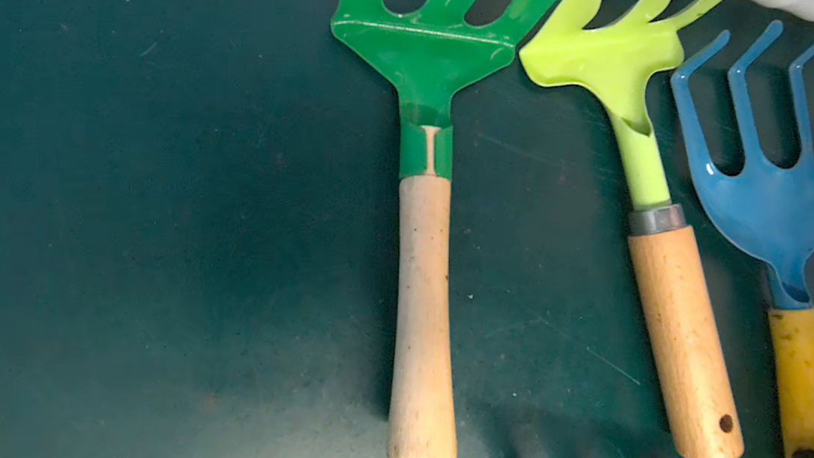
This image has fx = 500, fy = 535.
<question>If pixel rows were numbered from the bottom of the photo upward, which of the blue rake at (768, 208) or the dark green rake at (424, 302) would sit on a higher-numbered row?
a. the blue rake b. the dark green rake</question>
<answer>a.</answer>
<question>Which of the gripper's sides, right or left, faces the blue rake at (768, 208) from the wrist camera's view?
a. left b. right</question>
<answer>b.</answer>
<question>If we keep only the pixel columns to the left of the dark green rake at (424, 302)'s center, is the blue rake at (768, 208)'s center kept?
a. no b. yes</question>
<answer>a.</answer>
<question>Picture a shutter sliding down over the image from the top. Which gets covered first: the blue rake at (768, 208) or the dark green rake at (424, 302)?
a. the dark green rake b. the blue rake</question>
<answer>b.</answer>
